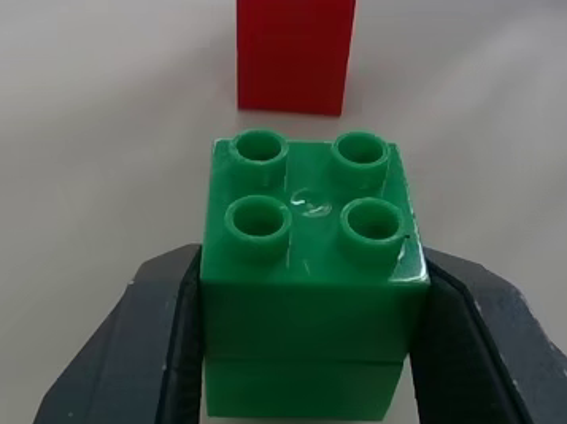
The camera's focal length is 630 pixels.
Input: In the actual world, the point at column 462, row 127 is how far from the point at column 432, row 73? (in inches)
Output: roughly 1 inch
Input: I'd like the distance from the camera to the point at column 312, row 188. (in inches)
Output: That's 4 inches.
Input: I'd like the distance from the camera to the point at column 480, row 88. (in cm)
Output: 20 centimeters, roughly.
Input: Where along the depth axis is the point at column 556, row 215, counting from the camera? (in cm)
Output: Maybe 16 centimeters.
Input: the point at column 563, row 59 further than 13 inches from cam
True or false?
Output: False.
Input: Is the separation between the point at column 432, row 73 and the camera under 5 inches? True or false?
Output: False.
